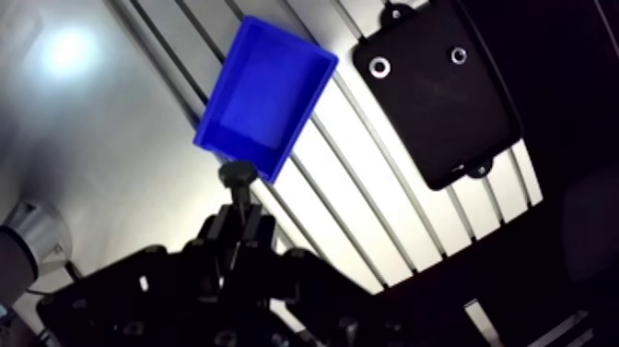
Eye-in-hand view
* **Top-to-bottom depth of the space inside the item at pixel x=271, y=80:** 6.8 cm
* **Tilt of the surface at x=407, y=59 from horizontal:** 2 deg
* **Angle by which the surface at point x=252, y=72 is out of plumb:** 87 deg
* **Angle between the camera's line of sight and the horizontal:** 69 deg
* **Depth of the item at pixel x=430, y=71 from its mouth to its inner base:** 1.1 cm
